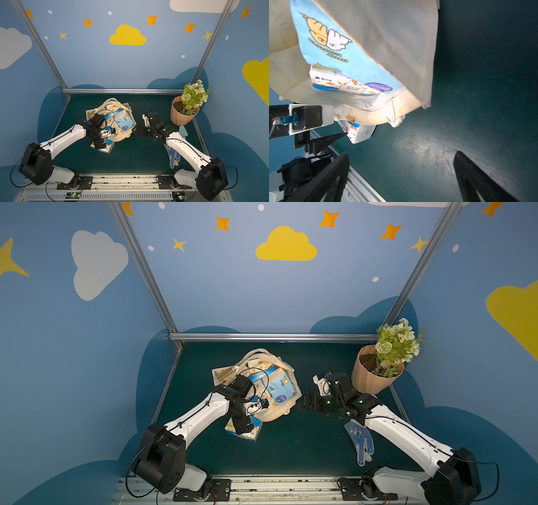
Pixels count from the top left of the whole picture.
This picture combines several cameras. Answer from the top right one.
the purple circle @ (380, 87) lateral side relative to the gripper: left
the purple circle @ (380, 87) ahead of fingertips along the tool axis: 3.8 in
